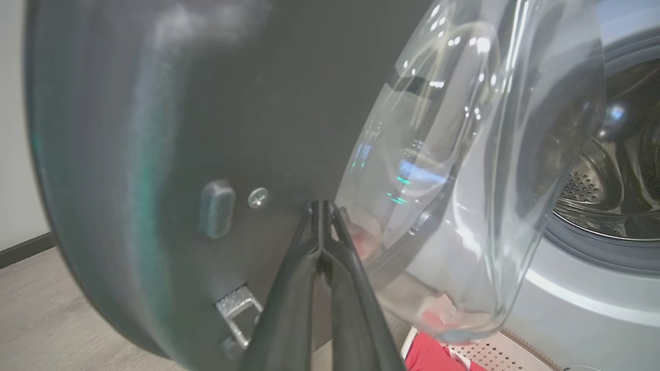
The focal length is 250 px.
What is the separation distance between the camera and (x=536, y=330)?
47.5 centimetres

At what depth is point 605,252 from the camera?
0.372m

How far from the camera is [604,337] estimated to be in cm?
39.8

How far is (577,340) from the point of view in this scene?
1.408 ft

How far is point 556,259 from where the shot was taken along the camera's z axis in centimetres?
42.3

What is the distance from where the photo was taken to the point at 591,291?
0.403 meters
